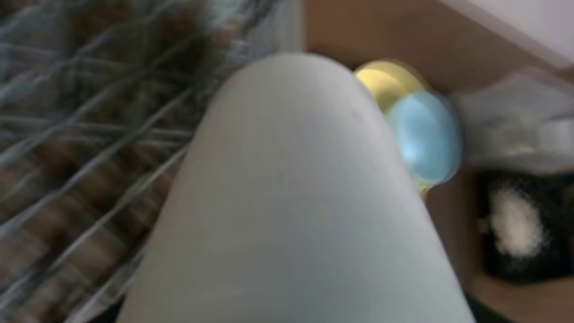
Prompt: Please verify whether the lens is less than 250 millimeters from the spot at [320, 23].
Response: No.

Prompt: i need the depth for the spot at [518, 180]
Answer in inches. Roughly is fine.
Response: Depth: 22 inches.

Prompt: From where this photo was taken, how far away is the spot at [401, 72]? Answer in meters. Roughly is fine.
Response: The depth is 0.46 meters.

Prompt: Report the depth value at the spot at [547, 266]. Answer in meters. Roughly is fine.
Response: It's about 0.54 meters away.

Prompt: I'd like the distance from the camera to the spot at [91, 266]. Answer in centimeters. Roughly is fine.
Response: 23 centimeters from the camera.

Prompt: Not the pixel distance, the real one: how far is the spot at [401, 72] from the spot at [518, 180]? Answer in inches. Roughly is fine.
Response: Just about 13 inches.

